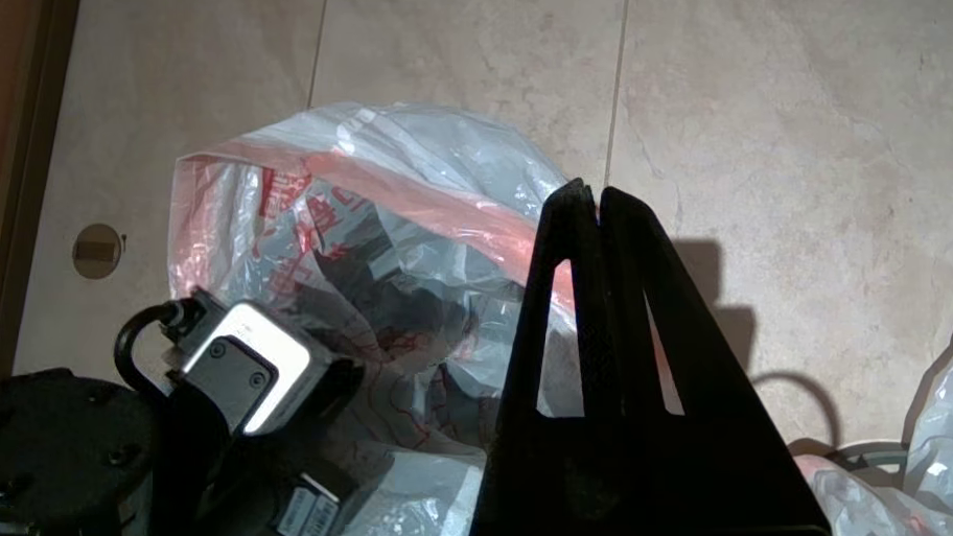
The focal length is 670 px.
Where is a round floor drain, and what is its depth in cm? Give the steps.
Position in the image: (97, 249)
Opposite edges: (87, 278), (105, 224)
Span in pixels = sqrt((105 - 87)^2 + (278 - 224)^2) = 57 px
Real span ≈ 6.0 cm
Distance from the camera = focal length * real span / span in pixels = 670 * 6.0 / 57 = 70.5 cm
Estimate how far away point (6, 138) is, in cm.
69.4
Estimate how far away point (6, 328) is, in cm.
70.7
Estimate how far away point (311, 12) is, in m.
0.672
